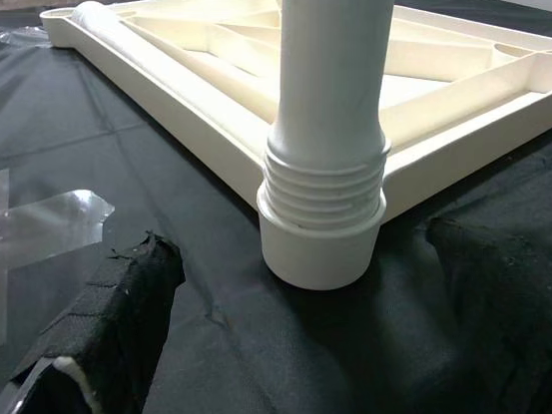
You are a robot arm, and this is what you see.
[request] what depth is the point at (493, 206) at
Answer in cm.
[reply] 21.0 centimeters.
[request] Depth estimate for the point at (258, 261), please. Answer in cm.
[reply] 18.8 centimeters.
[request] How much is the distance from the point at (336, 292) to the point at (493, 206) (cm)?
[reply] 10.2 centimeters.
[request] How far is the point at (543, 100) from where the picture was taken (cm)?
[reply] 22.6 centimeters.
